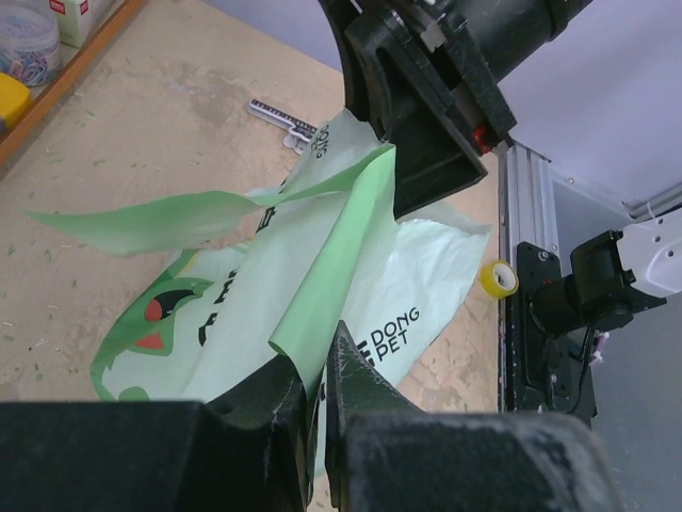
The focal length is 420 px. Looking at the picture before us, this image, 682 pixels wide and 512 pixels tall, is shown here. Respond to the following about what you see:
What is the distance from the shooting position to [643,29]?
1.664 feet

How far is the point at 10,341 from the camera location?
30.3 centimetres

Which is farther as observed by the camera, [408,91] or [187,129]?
[187,129]

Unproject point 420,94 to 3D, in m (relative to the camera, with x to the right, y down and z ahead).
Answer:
(0.030, -0.067, 0.167)

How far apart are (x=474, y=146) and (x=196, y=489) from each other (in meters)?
0.195

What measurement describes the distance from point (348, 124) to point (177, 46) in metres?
0.377

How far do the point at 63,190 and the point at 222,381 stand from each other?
30.5cm

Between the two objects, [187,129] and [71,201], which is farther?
[187,129]

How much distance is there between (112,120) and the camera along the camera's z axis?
0.410 metres

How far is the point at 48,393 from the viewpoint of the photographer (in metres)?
0.300

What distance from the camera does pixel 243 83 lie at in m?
0.501

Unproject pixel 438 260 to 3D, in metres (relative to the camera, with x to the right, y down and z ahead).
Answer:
(0.047, 0.001, 0.211)

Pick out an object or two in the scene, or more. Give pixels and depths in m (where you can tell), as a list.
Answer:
- yellow tape roll [498,278]: 0.532 m
- clear tub [27,43]
- bag [352,266]

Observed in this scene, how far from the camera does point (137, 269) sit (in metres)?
0.362

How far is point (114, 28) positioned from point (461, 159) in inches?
17.06

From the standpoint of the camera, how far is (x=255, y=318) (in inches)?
6.83

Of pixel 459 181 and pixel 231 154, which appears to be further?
pixel 231 154

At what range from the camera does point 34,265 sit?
1.083ft
